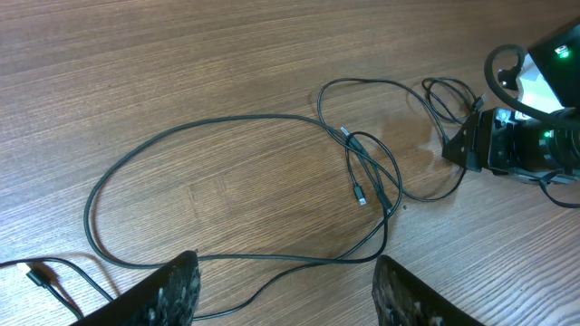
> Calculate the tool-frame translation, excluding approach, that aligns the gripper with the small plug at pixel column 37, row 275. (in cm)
23.0 centimetres to the left, then 13.6 centimetres down
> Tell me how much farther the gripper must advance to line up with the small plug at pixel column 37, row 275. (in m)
roughly 0.121 metres
